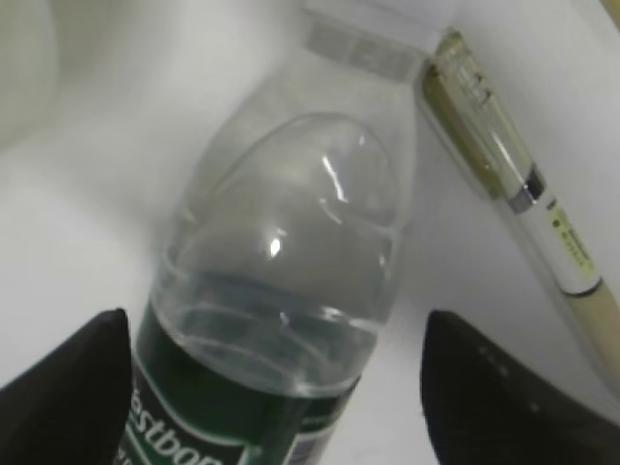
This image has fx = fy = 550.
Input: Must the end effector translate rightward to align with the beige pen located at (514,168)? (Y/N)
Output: Y
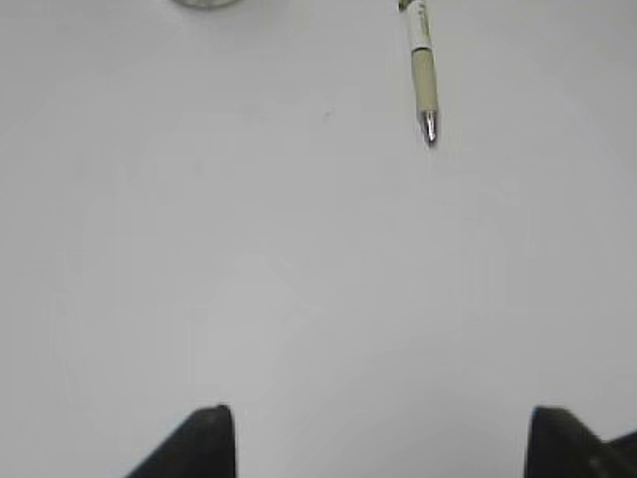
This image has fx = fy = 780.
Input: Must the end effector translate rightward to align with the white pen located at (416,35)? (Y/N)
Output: Y
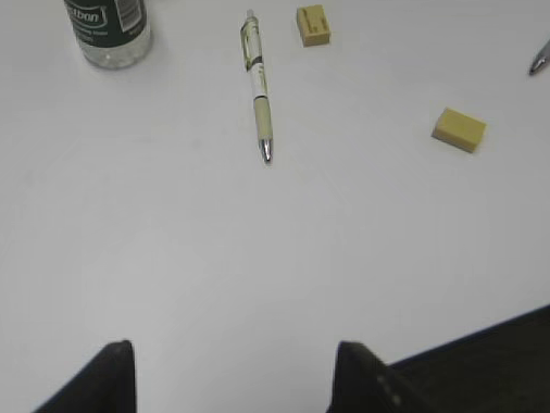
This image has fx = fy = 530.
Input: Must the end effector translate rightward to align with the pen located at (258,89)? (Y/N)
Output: Y
